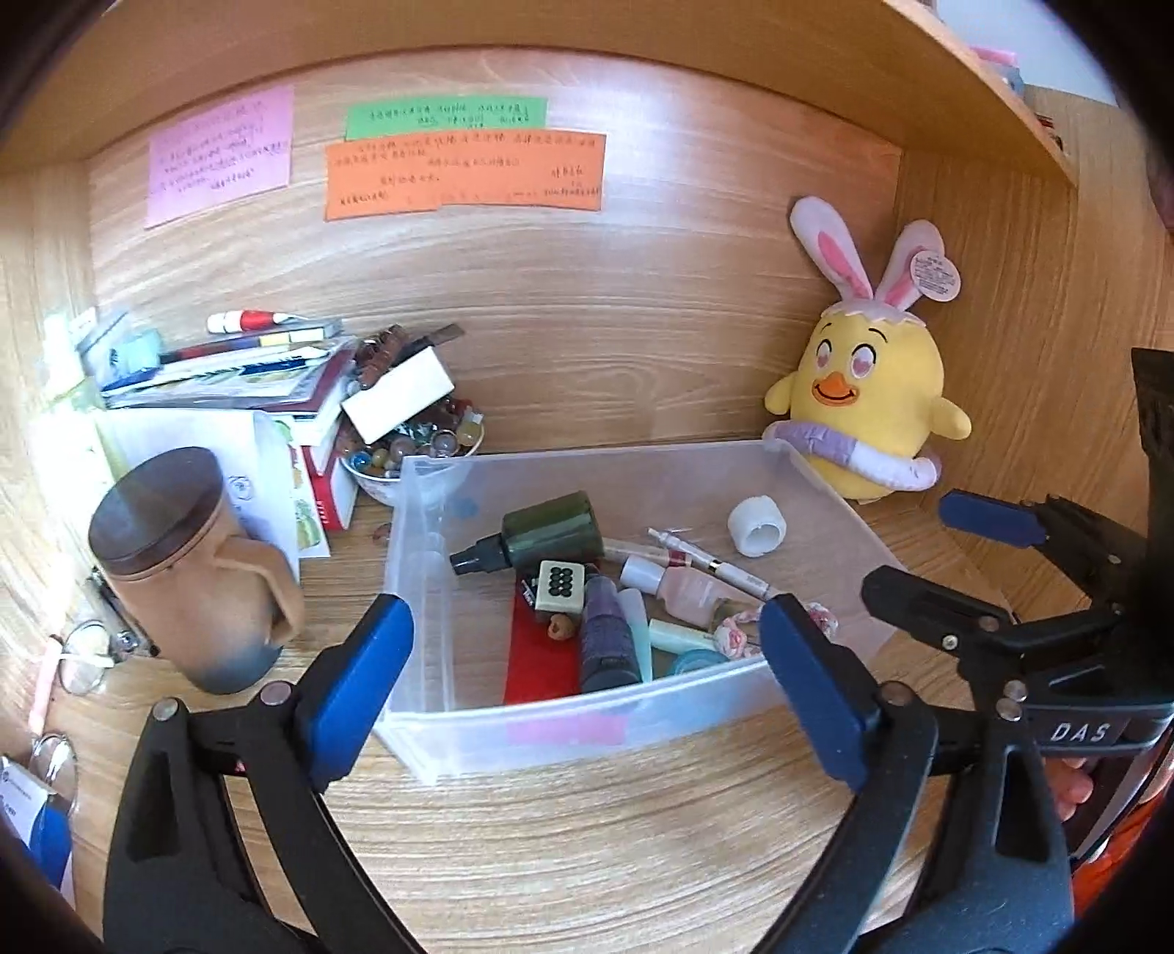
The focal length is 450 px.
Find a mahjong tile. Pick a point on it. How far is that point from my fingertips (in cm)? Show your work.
Where the fingertips would meet: pixel (585, 592), depth ≈ 13.1 cm
Mahjong tile: pixel (562, 585), depth ≈ 23.4 cm
Ahead = object depth - fingertip depth = 23.4 - 13.1 = 10.3 cm
Right of the fingertips ≈ -1.3 cm
Down from the fingertips ≈ 2.4 cm
Straight-line distance = sqrt(ahead^2 + right^2 + down^2) = sqrt(10.3^2 + (-1.3)^2 + 2.4^2) = 10.7 cm
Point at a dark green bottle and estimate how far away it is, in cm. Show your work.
Location: (551, 533)
Opposite edges: (514, 511), (534, 578)
Size in the image = sqrt((534 - 514)^2 + (578 - 511)^2) = 70 px
Physical size ≈ 4.1 cm
Depth = focal length * physical size / size in the image = 450 * 4.1 / 70 = 26.4 cm
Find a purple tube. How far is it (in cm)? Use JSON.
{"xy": [606, 632], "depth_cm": 19.2}
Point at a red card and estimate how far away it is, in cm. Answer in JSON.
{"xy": [544, 661], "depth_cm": 20.3}
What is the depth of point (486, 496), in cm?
27.4
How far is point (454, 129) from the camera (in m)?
0.241
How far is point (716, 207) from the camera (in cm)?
32.0
